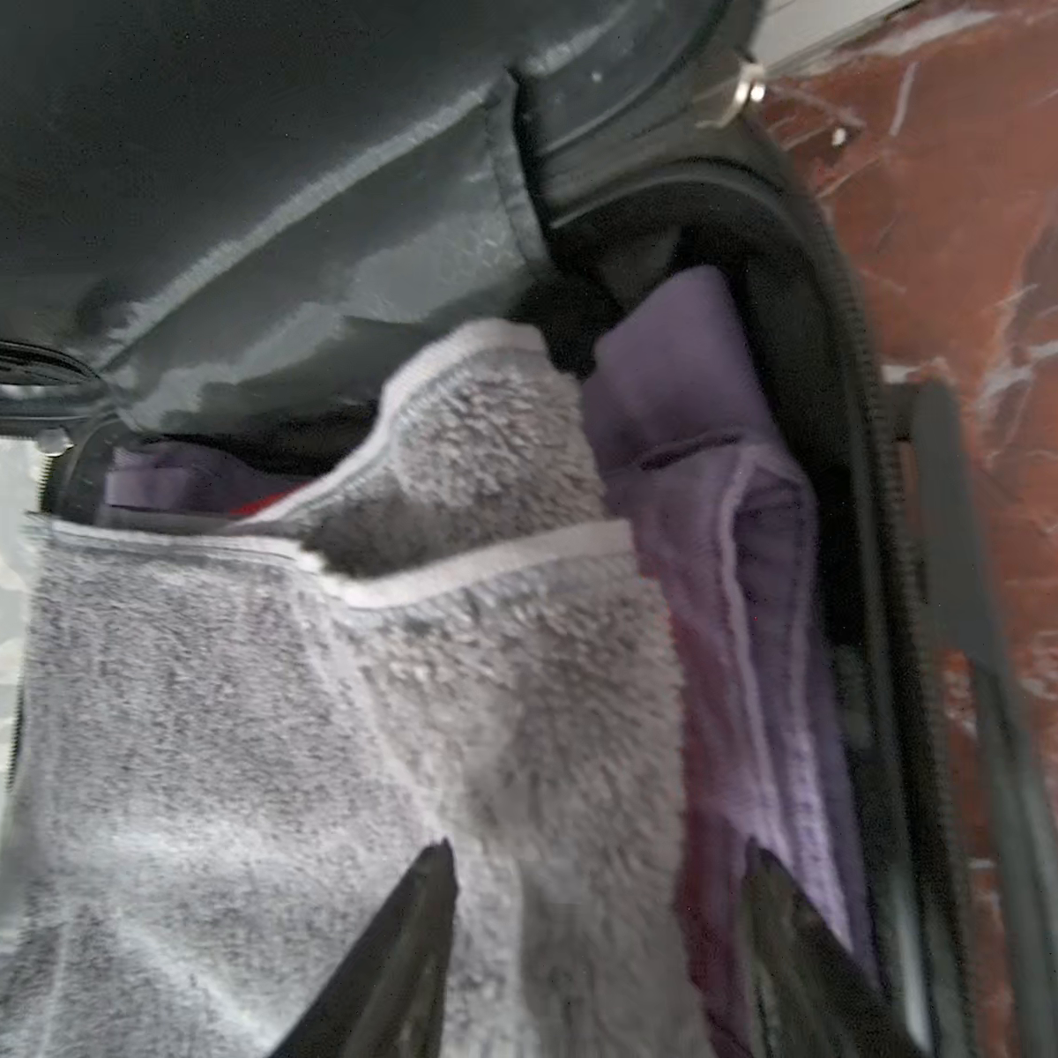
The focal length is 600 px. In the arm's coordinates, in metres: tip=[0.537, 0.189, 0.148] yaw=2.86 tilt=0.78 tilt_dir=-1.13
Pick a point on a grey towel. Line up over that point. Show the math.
Grey towel: pixel (222, 733)
Going straight down, the gripper lands at: (673, 805)
Offset right in the image: about -0.137 m
Offset up in the image: about 0.002 m
Image right, in the arm's axes = (cos(yaw), sin(yaw)) = (cos(2.86), sin(2.86)) = (-0.961, 0.278)
Image up, in the arm's axes = (-sin(yaw), cos(yaw)) = (-0.278, -0.961)
Move = offset right * image right + offset up * image up = -0.137 * (-0.961, 0.278) + 0.002 * (-0.278, -0.961) = (0.131, -0.040) m
Target = tip + move = (0.537, 0.189) + (0.131, -0.040) = (0.668, 0.149) m
Length of the move = sqrt(0.131^2 + (-0.040)^2) = 0.137 m
Lined up to begin with (within 0.02 m)? 0.137 >= 0.02, so no
